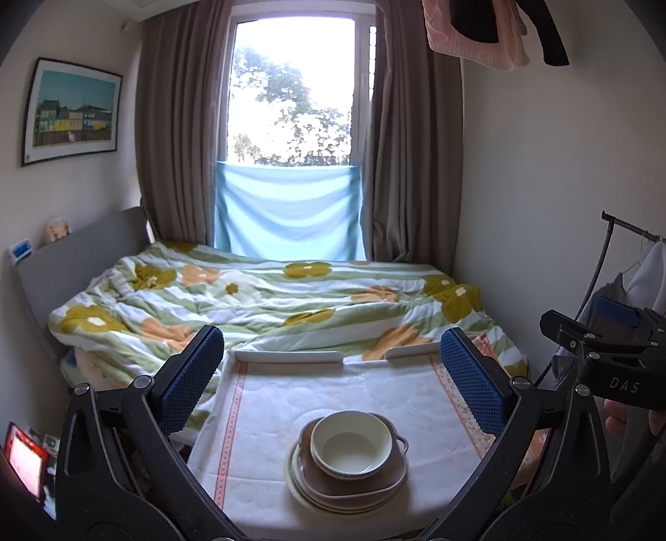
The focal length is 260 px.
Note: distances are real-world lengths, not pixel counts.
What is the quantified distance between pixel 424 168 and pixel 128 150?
196.8 cm

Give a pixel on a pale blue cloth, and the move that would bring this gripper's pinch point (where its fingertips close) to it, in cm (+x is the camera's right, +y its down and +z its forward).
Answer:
(287, 212), offset (-31.1, -32.3, 159.2)

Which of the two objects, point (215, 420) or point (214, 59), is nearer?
point (215, 420)

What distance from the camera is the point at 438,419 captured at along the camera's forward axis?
0.41m

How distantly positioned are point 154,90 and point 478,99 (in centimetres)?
205.4

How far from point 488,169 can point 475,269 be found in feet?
1.95

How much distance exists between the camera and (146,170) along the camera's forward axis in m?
1.33

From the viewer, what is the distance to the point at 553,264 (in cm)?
76.4

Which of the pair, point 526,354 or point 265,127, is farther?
point 265,127

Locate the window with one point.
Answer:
[291, 99]

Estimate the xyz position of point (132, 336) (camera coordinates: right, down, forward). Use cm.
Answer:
(-71.1, 28.9, 66.7)

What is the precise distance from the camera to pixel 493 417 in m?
0.06

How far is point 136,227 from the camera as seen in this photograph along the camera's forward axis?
1320 mm

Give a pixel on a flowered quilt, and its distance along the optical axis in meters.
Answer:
(266, 300), 1.162 meters

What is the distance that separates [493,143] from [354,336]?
1238mm

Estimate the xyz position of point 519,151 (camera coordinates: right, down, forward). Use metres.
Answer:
(0.899, -0.497, 0.924)

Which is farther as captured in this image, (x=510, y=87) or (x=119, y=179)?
(x=119, y=179)

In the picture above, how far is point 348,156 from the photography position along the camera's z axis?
5.483ft

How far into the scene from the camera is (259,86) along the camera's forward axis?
1436mm

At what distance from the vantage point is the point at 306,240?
1788 mm
